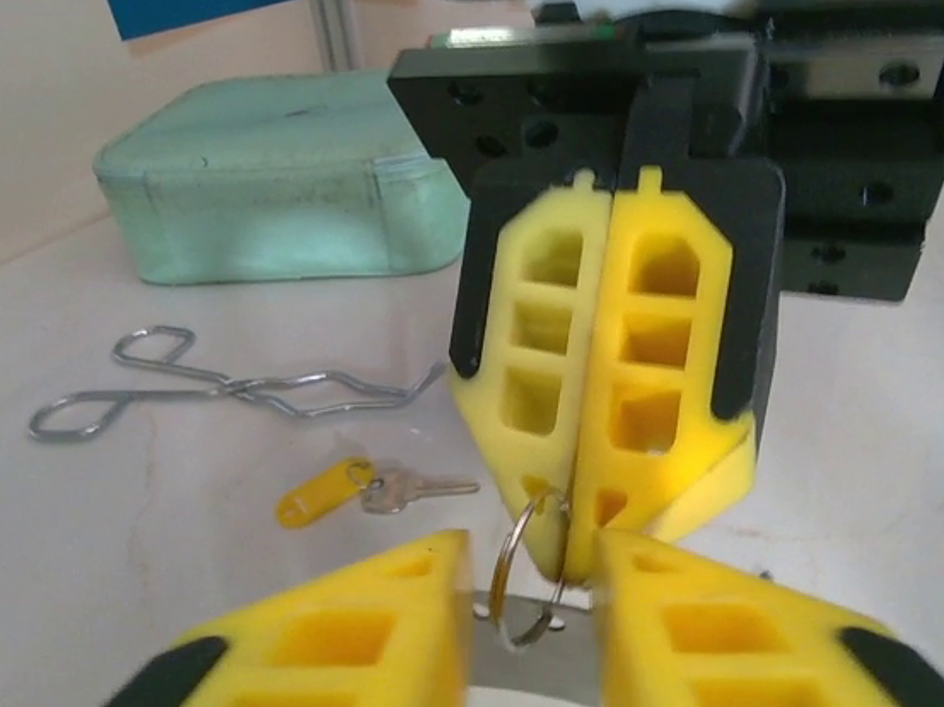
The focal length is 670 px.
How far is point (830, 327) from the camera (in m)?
0.41
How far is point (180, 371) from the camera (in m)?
0.40
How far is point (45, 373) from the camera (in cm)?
40.7
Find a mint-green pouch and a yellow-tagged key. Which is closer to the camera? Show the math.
Mint-green pouch: pixel (260, 178), depth ≈ 44.4 cm
Yellow-tagged key: pixel (340, 482), depth ≈ 31.7 cm
Depths: 31.7 < 44.4
Closer: yellow-tagged key
